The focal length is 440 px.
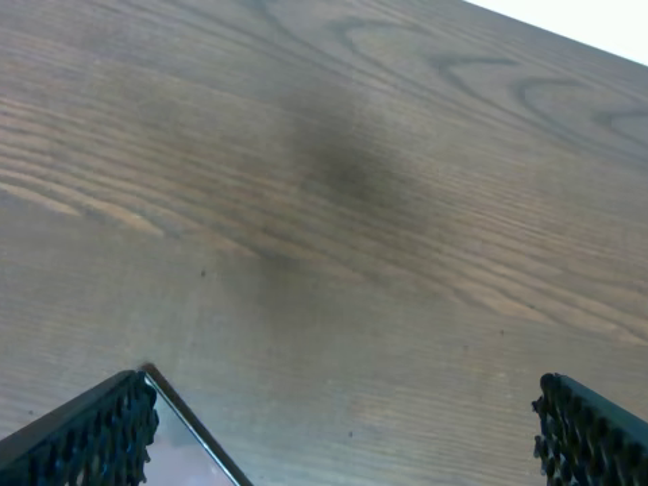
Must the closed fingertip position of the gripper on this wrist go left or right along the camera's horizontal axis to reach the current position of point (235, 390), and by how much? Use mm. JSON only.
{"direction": "left", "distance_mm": 69}

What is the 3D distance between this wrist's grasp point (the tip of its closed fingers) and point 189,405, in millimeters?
251

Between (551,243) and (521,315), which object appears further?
(551,243)

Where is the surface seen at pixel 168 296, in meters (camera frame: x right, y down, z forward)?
(-0.114, 0.039, 0.332)

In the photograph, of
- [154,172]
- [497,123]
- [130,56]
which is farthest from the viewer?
[497,123]

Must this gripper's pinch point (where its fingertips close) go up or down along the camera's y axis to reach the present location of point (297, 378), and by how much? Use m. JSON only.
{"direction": "down", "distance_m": 0.067}

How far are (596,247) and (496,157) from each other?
0.13m

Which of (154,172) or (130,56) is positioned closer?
(154,172)

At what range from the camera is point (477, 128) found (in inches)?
16.98

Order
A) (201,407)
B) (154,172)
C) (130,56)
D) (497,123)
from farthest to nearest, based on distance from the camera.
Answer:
1. (497,123)
2. (130,56)
3. (154,172)
4. (201,407)

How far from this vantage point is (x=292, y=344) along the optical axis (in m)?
0.34

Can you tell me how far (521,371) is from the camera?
1.179 ft

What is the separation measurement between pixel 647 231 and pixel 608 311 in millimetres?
109

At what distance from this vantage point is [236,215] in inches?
14.18

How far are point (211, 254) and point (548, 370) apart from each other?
11.76 inches

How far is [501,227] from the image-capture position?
400 millimetres

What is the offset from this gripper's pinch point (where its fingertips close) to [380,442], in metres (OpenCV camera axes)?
(0.036, 0.114, 0.228)

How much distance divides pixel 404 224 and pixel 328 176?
0.08m

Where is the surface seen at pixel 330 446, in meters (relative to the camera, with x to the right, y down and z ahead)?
(0.005, 0.147, 0.317)

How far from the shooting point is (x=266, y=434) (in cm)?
31.3

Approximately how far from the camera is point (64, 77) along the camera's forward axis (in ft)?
1.22

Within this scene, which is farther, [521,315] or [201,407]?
[521,315]

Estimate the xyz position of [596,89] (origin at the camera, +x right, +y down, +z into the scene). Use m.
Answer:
(0.313, -0.177, 0.481)

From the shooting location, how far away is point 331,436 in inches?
12.57

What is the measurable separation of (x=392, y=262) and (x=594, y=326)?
0.20m

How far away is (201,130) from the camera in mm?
379

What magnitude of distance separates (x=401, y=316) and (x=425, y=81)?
0.24 m
